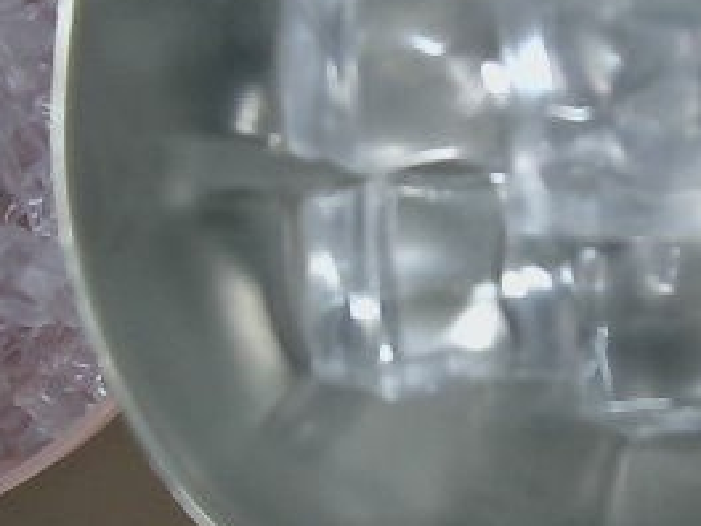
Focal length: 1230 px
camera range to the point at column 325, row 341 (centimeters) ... 12.4
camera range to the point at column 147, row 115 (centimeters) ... 13.1
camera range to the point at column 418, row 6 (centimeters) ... 13.2
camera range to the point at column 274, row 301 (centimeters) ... 12.6
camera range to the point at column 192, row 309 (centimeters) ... 12.3
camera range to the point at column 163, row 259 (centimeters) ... 12.6
